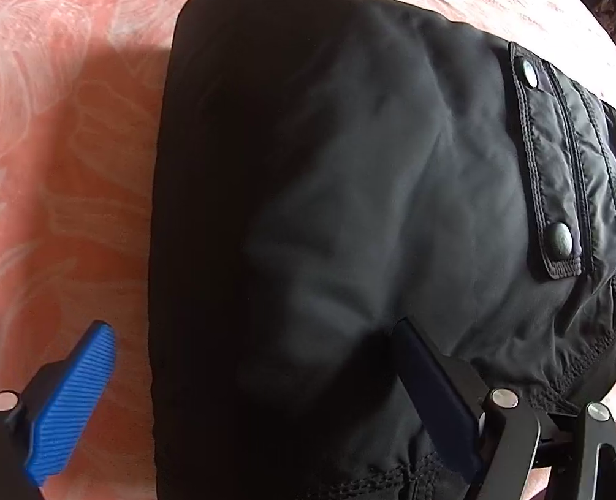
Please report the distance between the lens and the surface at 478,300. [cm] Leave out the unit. 13.3
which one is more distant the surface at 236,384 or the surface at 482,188 surface at 482,188
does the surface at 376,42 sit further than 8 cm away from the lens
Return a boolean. true
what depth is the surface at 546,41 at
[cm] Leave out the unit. 39.3
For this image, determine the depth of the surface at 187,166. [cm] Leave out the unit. 13.2
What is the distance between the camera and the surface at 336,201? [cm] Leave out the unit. 11.4
